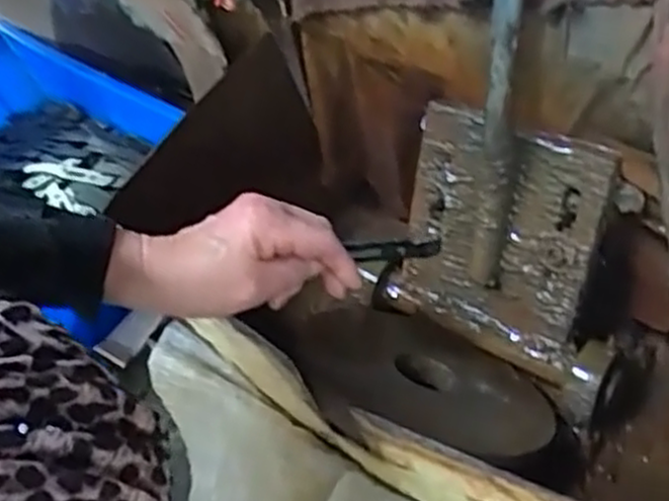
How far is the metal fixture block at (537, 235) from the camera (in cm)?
58.1
